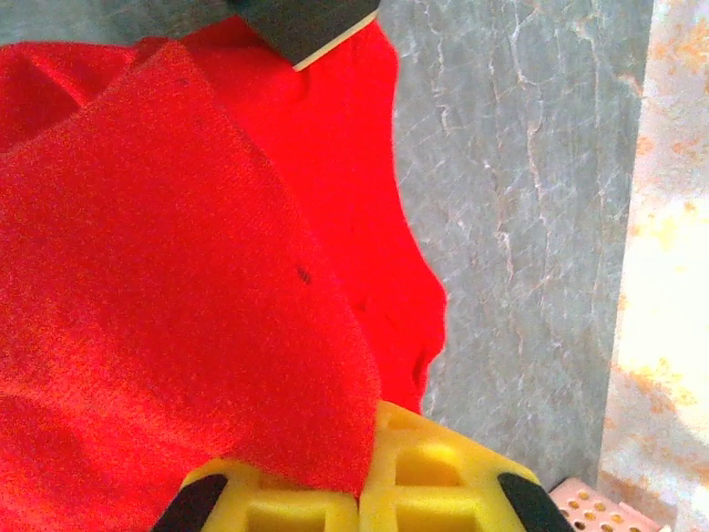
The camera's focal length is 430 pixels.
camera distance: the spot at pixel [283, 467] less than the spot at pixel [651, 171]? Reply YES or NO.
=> YES
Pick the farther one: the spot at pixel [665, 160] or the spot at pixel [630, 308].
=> The spot at pixel [630, 308]
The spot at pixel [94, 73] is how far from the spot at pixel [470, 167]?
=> 7.4 inches
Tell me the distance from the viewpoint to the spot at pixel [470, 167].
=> 9.9 inches
